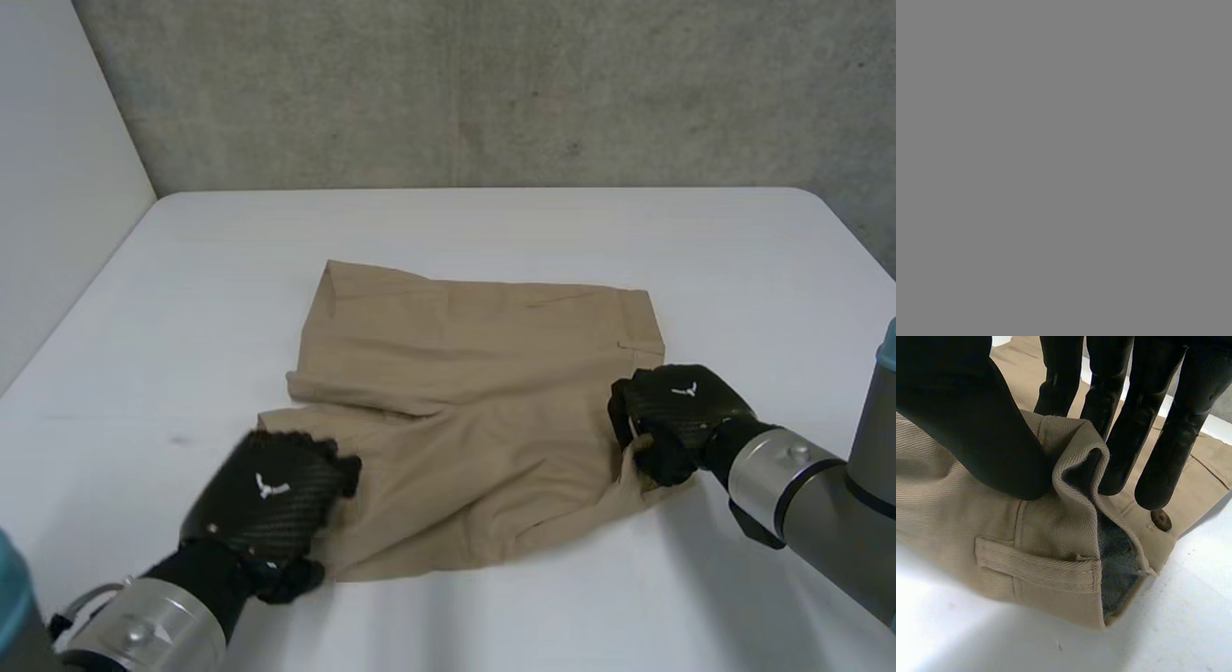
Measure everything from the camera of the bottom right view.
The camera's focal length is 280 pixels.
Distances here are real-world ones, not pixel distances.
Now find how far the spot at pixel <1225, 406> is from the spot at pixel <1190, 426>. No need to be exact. My estimate is 0.59 meters.
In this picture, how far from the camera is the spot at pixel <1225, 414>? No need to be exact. It's roughly 0.60 meters from the lens.
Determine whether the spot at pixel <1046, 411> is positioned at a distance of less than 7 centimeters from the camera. No
